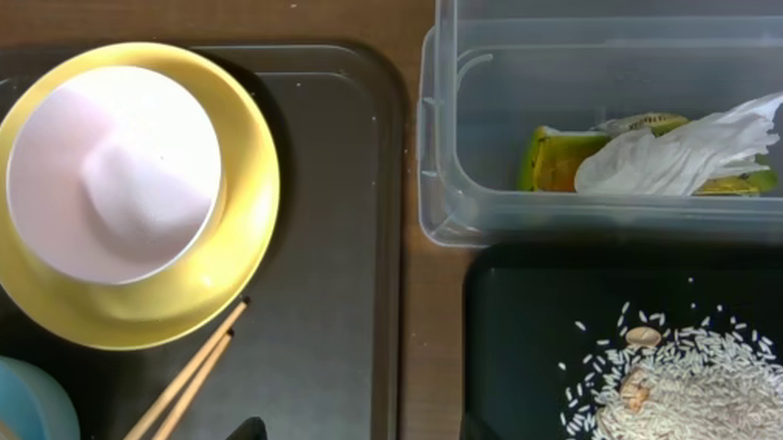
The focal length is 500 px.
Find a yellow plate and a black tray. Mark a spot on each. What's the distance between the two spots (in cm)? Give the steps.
Yellow plate: at (108, 317), depth ≈ 30.7 cm
Black tray: at (305, 375), depth ≈ 29.9 cm
Gap in the image plane ≈ 12.6 cm
Depth gap = 30.7 − 29.9 = 0.8 cm
Total distance = √(gap in the image plane² + depth gap²) = √(12.6² + 0.8²) = 12.6 cm
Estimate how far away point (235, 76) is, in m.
0.319
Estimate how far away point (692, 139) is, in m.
0.249
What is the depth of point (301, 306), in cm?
30.2
